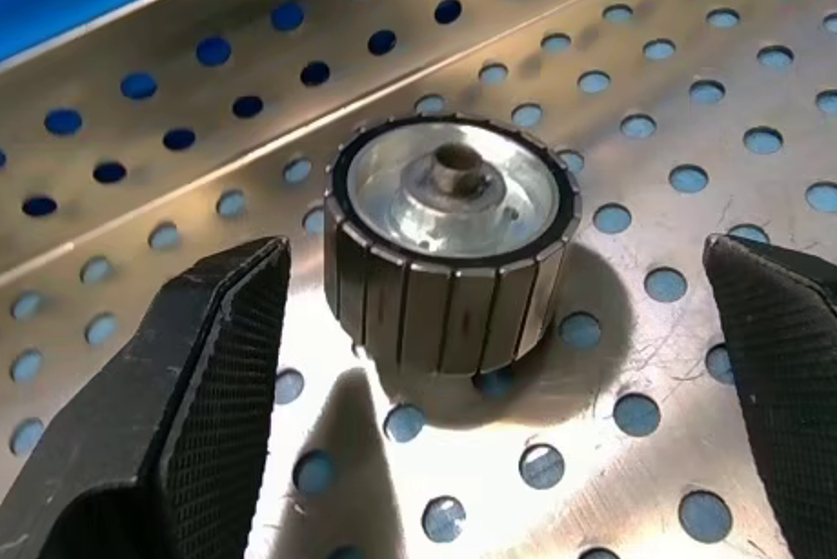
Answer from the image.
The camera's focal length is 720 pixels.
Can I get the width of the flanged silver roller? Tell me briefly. I'd estimate 4 centimetres.
